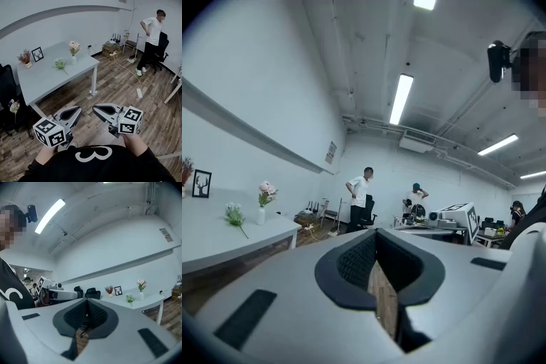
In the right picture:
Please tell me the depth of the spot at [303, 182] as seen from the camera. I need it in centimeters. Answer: The camera is 217.6 centimeters from the spot at [303, 182].
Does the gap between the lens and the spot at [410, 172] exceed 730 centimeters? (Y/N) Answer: N
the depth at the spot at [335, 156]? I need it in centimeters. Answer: Somewhere near 301.3 centimeters.
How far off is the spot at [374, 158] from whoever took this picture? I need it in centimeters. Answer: It's about 330.4 centimeters away.
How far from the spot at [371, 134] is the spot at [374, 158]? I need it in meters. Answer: ~0.866 meters
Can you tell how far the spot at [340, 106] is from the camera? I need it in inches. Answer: Looks like 91.9 inches.
